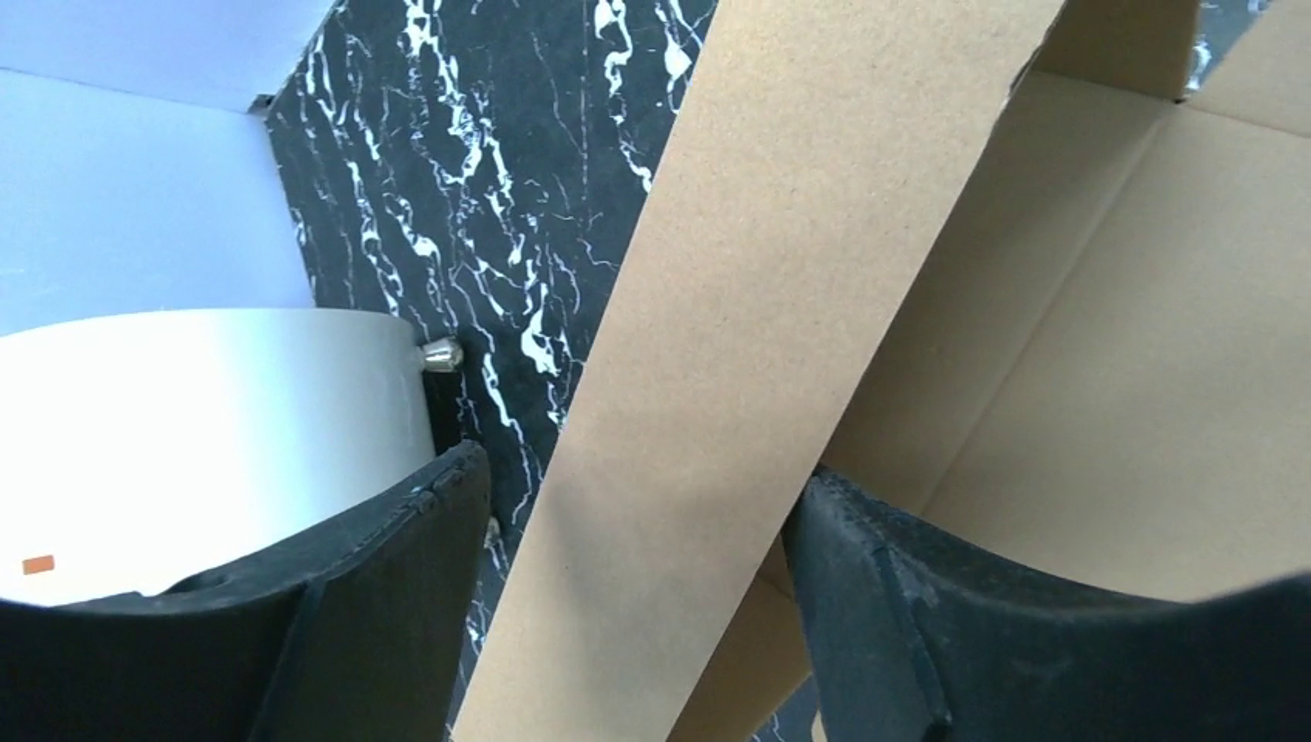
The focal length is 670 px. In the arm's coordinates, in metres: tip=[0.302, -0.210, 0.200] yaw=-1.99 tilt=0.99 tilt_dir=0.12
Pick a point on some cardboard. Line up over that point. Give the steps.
Cardboard: at (1076, 418)
Where the gripper would land: (632, 456)
Error right in the image ≈ 0.069 m
Error up in the image ≈ -0.005 m (measured in the arm's xy plane; from this camera angle, the point appears above the landing spot)
Image right, in the arm's axes = (cos(yaw), sin(yaw)) = (cos(-1.99), sin(-1.99)) = (-0.407, -0.913)
Image up, in the arm's axes = (-sin(yaw), cos(yaw)) = (0.913, -0.407)
Move = error right × image right + error up × image up = 0.069 × (-0.407, -0.913) + (-0.005) × (0.913, -0.407) = (-0.033, -0.061) m
Target = tip + move = (0.302, -0.210) + (-0.033, -0.061) = (0.269, -0.271) m
Length of the move = √((-0.033)² + (-0.061)²) = 0.069 m
Lined up to begin with (within 0.02 m)? 0.069 ≥ 0.02, so no
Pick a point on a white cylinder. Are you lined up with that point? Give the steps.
White cylinder: at (206, 425)
Where the gripper would land: (632, 456)
Error right in the image ≈ -0.270 m
Error up in the image ≈ -0.020 m (measured in the arm's xy plane; from this camera angle, the point appears above the landing spot)
Image right, in the arm's axes = (cos(yaw), sin(yaw)) = (cos(-1.99), sin(-1.99)) = (-0.407, -0.913)
Image up, in the arm's axes = (-sin(yaw), cos(yaw)) = (0.913, -0.407)
Move = error right × image right + error up × image up = -0.270 × (-0.407, -0.913) + (-0.020) × (0.913, -0.407) = (0.092, 0.255) m
Target = tip + move = (0.302, -0.210) + (0.092, 0.255) = (0.394, 0.045) m
Length of the move = √(0.092² + 0.255²) = 0.271 m
Lined up (within 0.02 m)? 0.271 ≥ 0.02, so no
